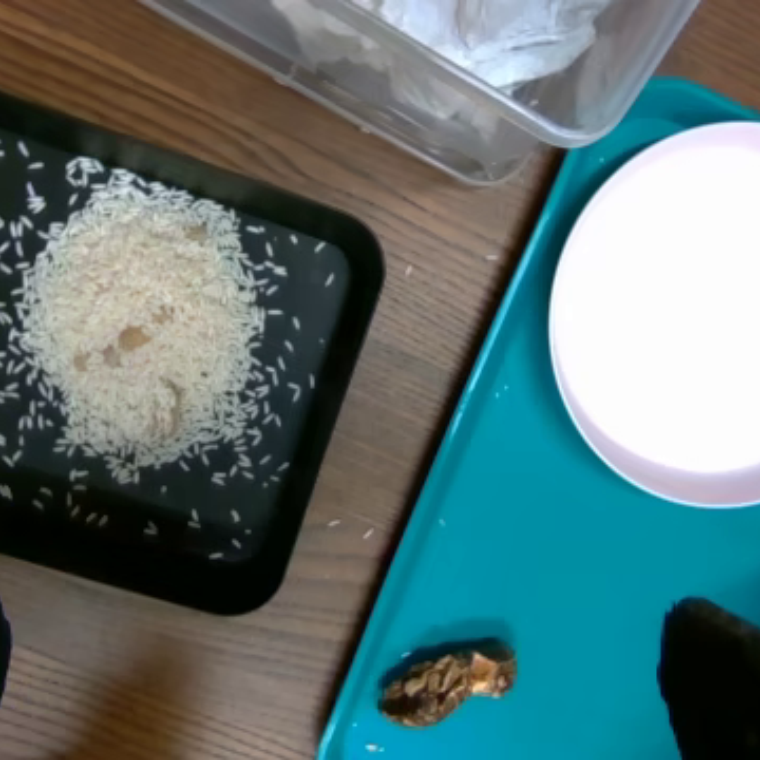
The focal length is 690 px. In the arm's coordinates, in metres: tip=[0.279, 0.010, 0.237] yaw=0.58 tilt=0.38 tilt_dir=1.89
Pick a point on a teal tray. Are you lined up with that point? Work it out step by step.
Teal tray: pixel (549, 560)
Where the gripper would land: (283, 408)
Error right in the picture ≈ 0.139 m
Error up in the picture ≈ -0.079 m
Picture right, in the arm's axes = (cos(yaw), sin(yaw)) = (cos(0.58), sin(0.58)) = (0.836, 0.548)
Picture up, in the arm's axes = (-sin(yaw), cos(yaw)) = (-0.548, 0.836)
Move = error right · picture right + error up · picture up = 0.139 · (0.836, 0.548) + (-0.079) · (-0.548, 0.836) = (0.159, 0.010) m
New position = tip + move = (0.279, 0.010) + (0.159, 0.010) = (0.438, 0.020) m
Length of the move = √(0.159² + 0.010²) = 0.159 m
Lined up (within 0.02 m)? 0.159 ≥ 0.02, so no
